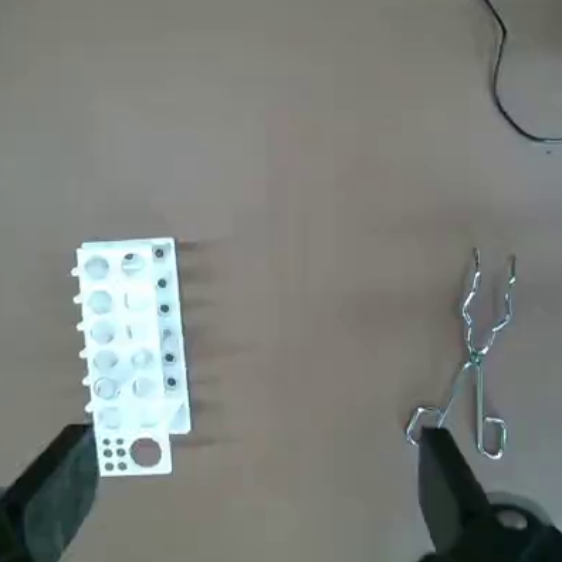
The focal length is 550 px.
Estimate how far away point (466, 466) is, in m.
0.115
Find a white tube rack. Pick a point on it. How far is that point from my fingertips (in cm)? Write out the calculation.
Where the fingertips would meet: at (261, 434), depth ≈ 15.6 cm
White tube rack: at (128, 354), depth ≈ 51.7 cm
Ahead = object depth - fingertip depth = 51.7 - 15.6 = 36.1 cm
Right of the fingertips ≈ -14.4 cm
Down from the fingertips ≈ 4.1 cm
Distance = sqrt(ahead^2 + right^2 + down^2) = sqrt(36.1^2 + (-14.4)^2 + 4.1^2) = 39.1 cm
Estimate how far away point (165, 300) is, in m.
0.595
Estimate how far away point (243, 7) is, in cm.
56.6
